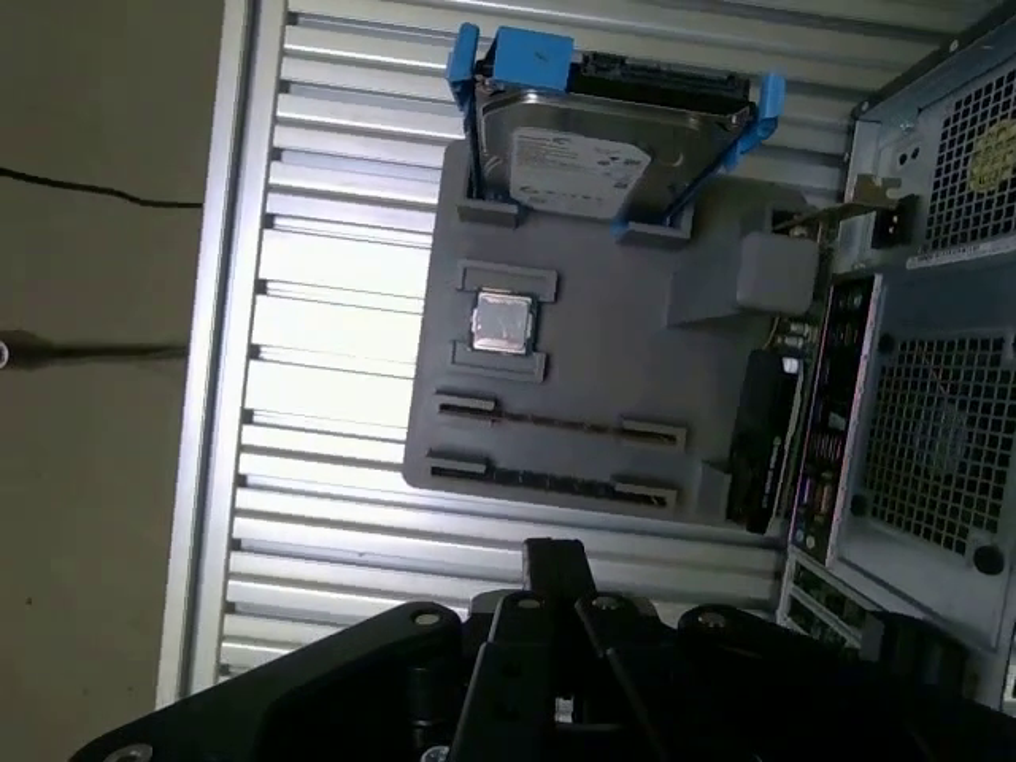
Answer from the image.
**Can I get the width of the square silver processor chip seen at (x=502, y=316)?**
Roughly 3.5 cm

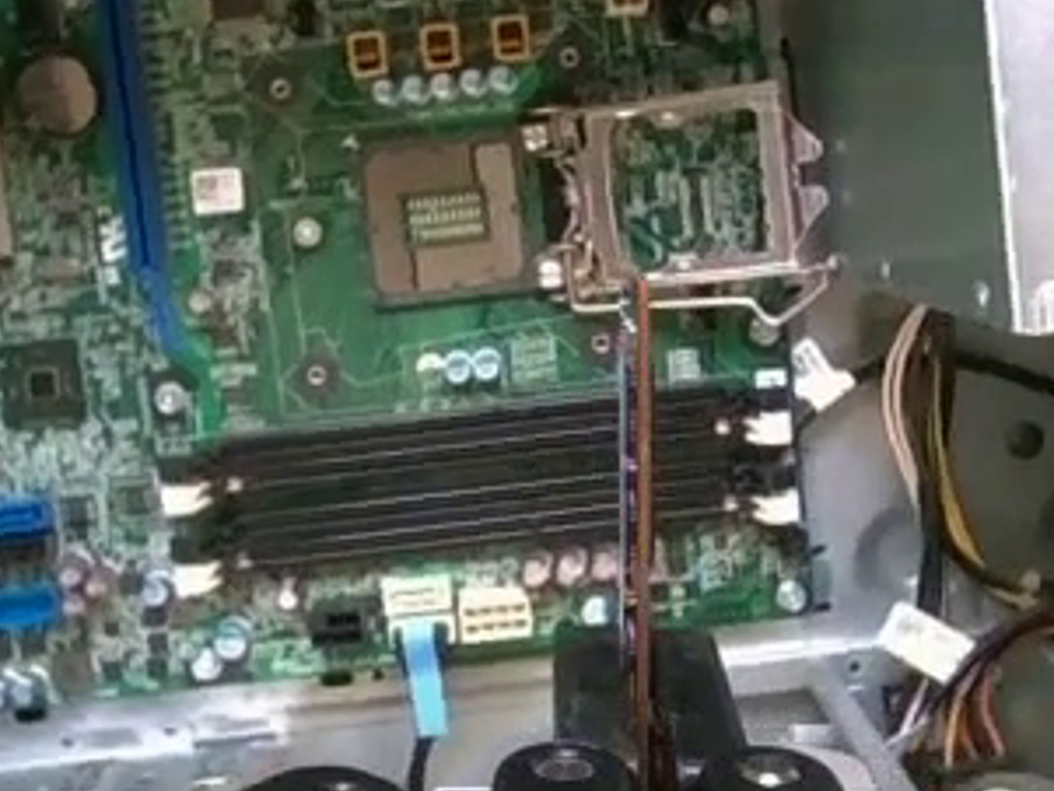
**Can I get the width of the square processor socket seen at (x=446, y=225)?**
Roughly 3.9 cm

